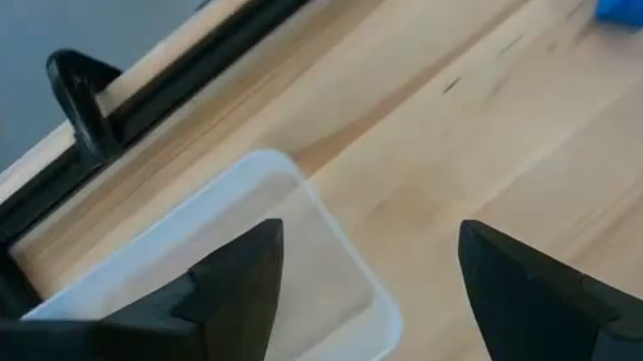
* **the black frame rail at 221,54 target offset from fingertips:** 0.089 meters to the left, then 0.031 meters up, then 0.189 meters forward.
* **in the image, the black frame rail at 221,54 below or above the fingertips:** Above.
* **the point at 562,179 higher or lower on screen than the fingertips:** Higher.
